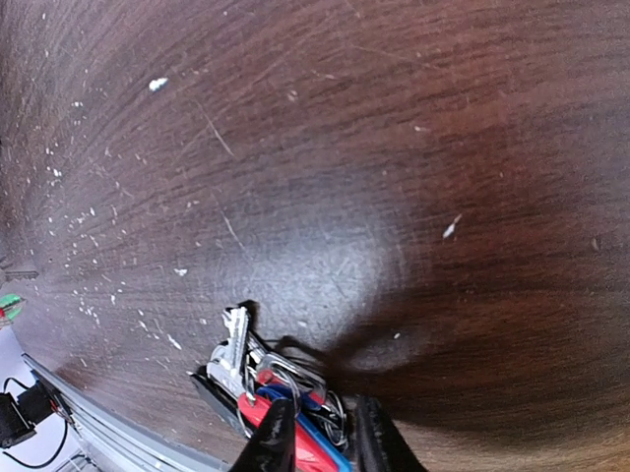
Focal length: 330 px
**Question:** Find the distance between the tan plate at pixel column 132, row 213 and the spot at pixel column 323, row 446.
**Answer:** I don't see the tan plate anywhere in the frame.

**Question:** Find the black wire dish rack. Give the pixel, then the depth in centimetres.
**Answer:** I can't find the black wire dish rack in this picture.

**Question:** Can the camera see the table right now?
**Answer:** yes

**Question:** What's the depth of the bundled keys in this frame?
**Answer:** Estimated at 10.4 cm.

